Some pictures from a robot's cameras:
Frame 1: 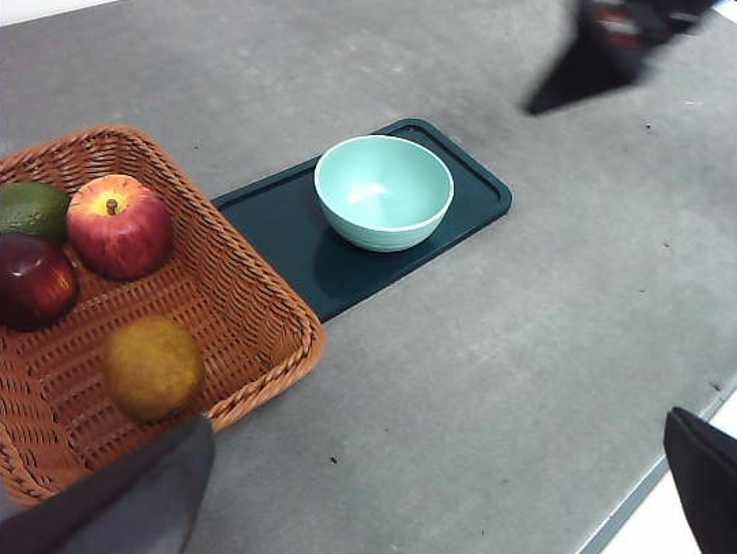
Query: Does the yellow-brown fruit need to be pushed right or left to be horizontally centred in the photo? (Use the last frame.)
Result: Right
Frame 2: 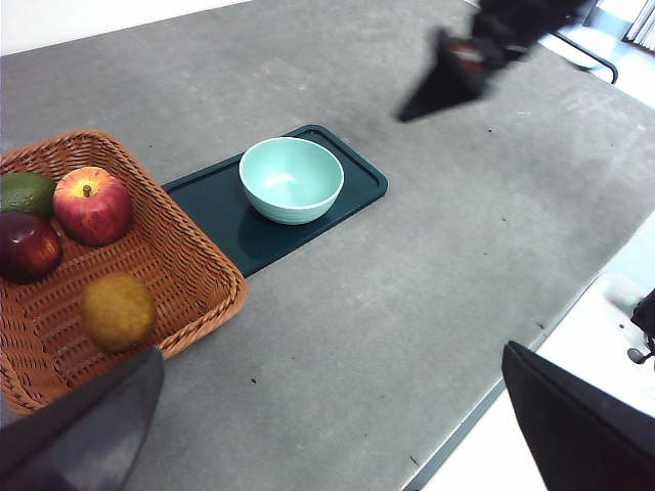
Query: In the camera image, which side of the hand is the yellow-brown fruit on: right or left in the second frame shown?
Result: Left
